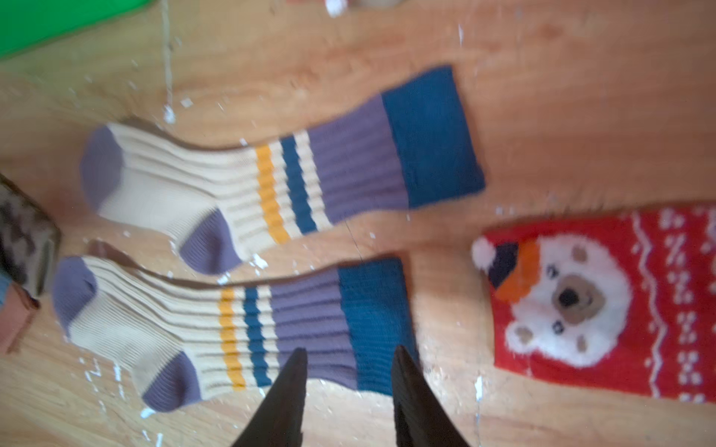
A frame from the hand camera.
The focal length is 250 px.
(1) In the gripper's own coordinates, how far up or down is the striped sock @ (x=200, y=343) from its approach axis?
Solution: Down 0.090 m
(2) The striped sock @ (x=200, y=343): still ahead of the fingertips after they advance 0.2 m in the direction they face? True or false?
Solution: False
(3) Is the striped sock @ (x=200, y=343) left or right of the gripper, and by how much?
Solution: Left 0.125 m
